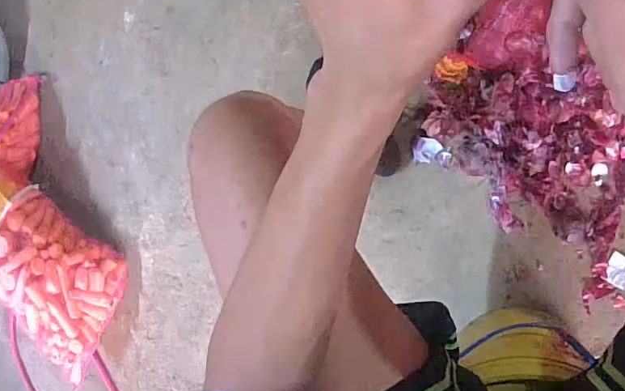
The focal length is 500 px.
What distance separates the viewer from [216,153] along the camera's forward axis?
13.88 inches

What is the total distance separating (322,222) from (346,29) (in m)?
0.106

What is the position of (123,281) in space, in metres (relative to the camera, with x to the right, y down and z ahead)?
(-0.421, 0.188, 1.035)

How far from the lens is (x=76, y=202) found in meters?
1.115

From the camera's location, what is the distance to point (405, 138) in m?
0.805

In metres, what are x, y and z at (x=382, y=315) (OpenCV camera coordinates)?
(0.057, 0.102, 0.413)

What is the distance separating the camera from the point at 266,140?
0.366 m

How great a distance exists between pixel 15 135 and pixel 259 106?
0.915 m

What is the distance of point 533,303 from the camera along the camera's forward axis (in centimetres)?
75.1

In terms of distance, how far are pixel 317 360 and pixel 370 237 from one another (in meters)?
0.531

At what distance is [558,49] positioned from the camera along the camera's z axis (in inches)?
8.59

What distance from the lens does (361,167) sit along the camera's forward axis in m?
0.263

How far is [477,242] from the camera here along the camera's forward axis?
0.784 metres

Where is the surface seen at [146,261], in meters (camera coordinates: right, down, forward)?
(-0.363, 0.142, 1.039)

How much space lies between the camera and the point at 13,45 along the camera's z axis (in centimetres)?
120.3
